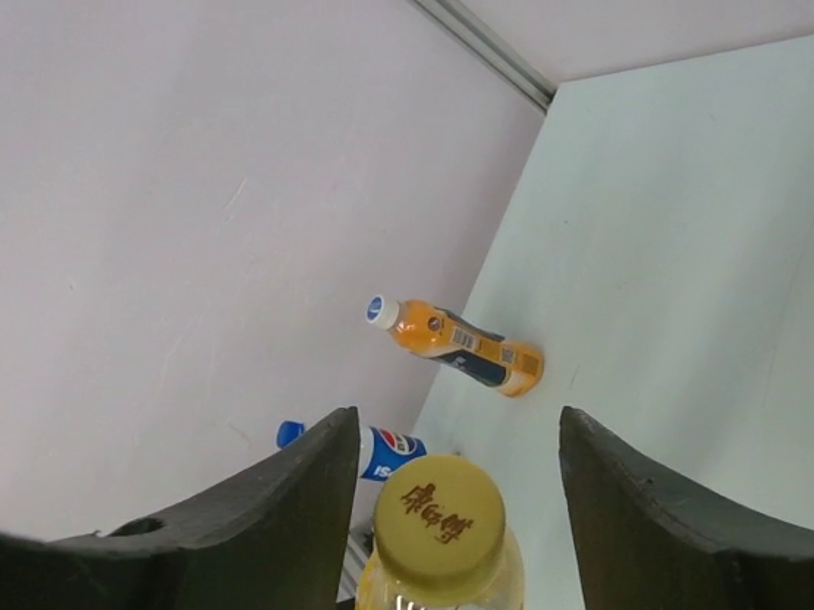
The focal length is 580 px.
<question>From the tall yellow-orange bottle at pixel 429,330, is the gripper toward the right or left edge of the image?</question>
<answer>right</answer>
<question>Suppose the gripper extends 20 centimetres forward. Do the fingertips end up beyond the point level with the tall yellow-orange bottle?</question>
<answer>No.</answer>
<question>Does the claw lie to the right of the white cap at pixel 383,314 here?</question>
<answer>Yes.</answer>
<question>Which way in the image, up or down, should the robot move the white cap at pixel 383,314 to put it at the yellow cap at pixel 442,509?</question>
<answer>down</answer>
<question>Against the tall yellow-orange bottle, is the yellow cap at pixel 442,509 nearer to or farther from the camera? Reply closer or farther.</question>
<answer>closer</answer>
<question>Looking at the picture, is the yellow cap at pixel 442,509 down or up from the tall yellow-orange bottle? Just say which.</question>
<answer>down</answer>
